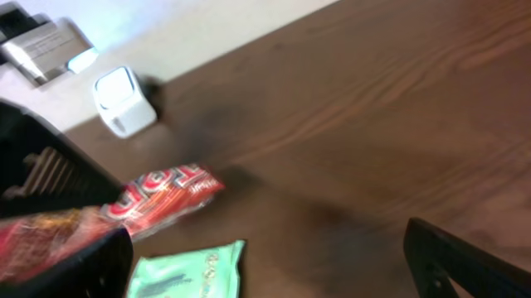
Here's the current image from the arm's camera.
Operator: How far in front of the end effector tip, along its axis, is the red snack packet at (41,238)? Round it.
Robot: 6 cm
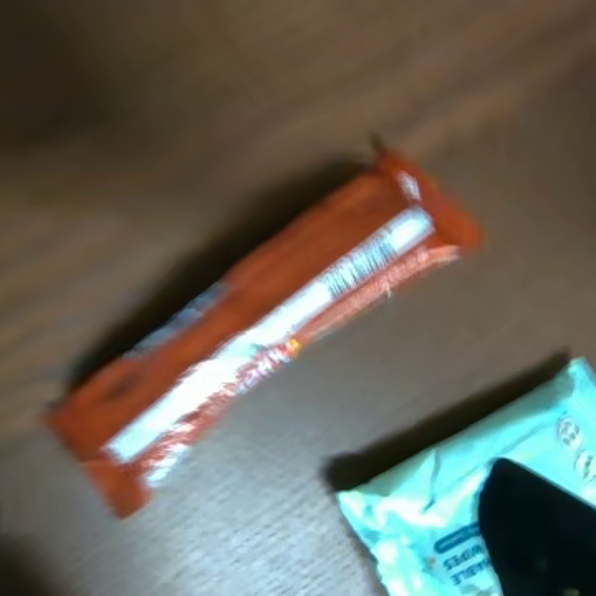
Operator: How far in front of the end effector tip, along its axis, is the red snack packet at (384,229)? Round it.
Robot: 12 cm
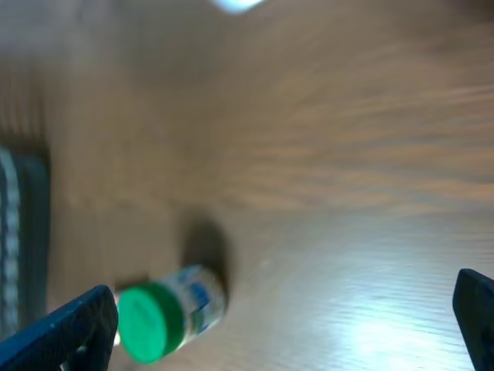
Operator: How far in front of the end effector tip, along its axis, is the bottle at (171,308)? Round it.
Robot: 14 cm
